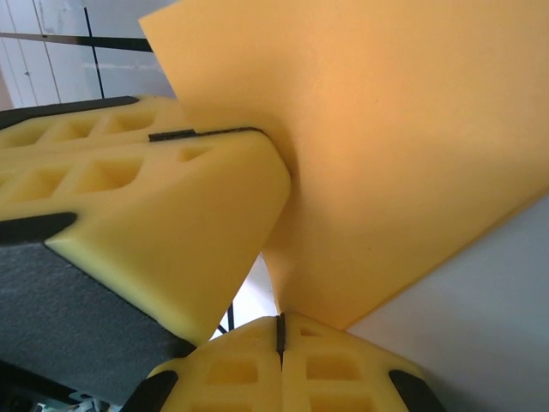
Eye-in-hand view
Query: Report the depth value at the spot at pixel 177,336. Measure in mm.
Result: Its depth is about 62 millimeters.
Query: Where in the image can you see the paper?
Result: 386,154
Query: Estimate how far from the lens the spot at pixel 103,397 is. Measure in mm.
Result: The spot at pixel 103,397 sits about 74 millimeters away.
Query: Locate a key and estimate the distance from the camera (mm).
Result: This image doesn't seem to have a key in it.
